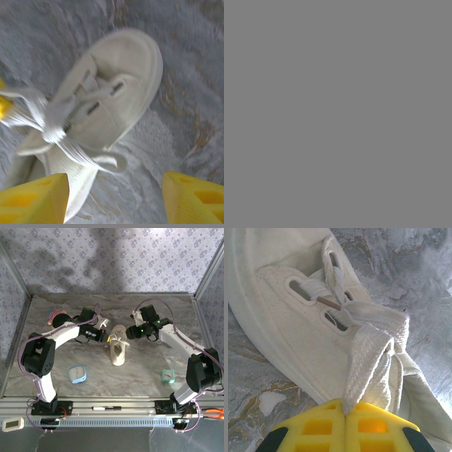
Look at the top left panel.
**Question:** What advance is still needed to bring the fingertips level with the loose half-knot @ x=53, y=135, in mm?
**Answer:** 59 millimetres

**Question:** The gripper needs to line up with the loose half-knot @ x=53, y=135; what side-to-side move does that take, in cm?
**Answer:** left by 5.1 centimetres

